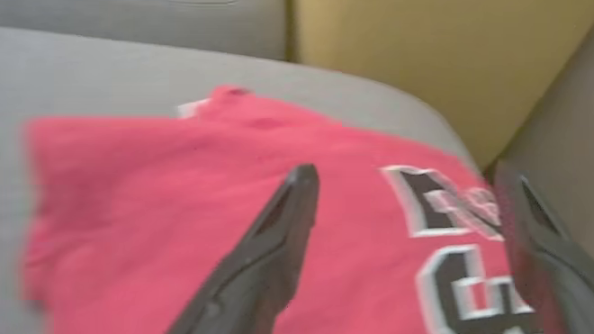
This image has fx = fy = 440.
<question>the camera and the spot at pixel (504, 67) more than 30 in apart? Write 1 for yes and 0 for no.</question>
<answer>0</answer>
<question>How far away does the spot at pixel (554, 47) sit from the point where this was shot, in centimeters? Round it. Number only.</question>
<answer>42</answer>
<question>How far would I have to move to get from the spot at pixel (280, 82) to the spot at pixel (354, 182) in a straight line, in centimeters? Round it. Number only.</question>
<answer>15</answer>
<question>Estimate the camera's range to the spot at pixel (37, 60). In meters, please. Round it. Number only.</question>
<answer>0.31</answer>
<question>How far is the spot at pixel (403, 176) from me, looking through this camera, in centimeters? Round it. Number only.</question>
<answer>23</answer>
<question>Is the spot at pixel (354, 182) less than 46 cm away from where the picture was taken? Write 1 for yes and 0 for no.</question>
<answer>1</answer>
